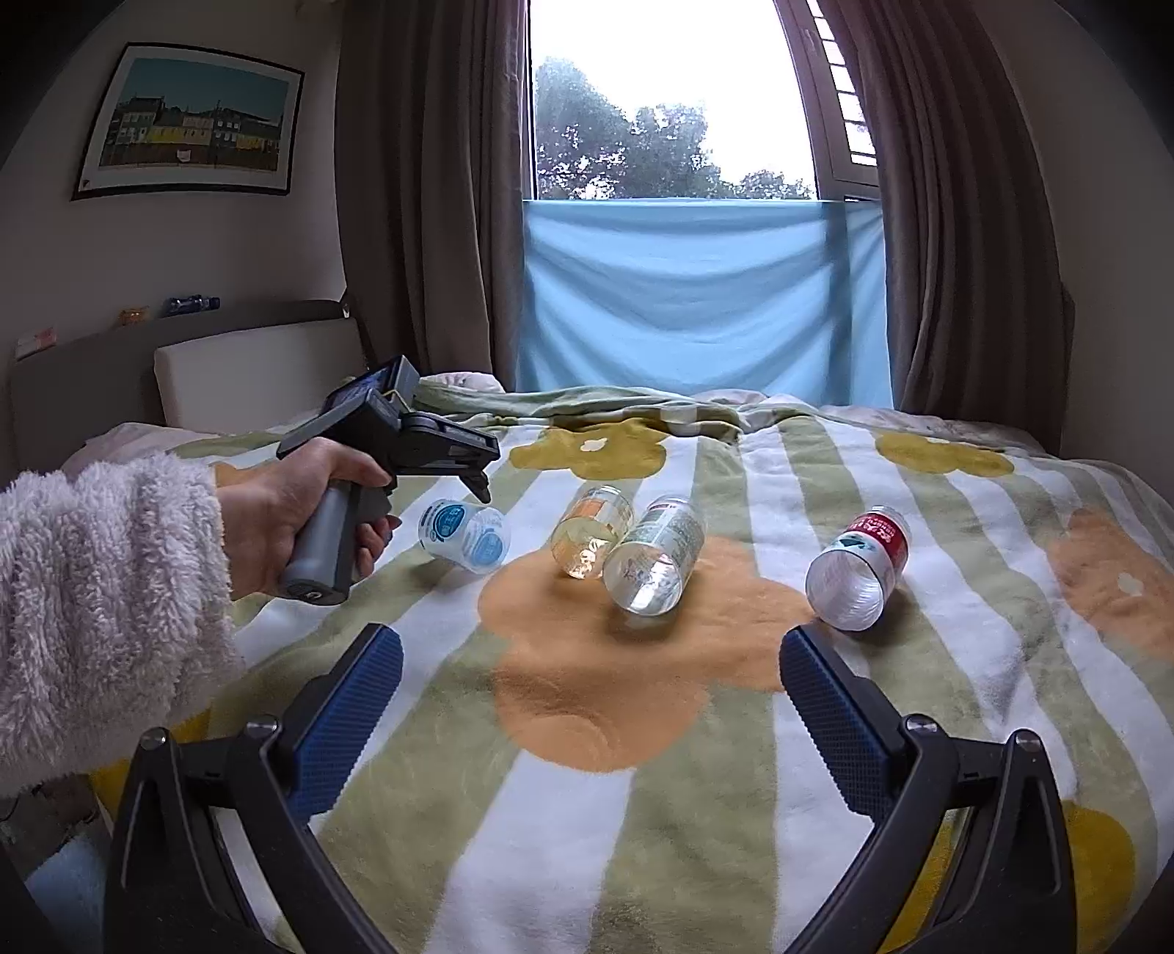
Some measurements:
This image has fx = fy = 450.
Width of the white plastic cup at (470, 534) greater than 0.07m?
No
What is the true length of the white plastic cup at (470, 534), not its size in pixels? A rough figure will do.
I'd guess 0.09m.
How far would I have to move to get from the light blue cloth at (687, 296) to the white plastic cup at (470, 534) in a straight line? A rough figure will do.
1.04m or so.
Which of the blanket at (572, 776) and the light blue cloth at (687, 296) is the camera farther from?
The light blue cloth is deeper.
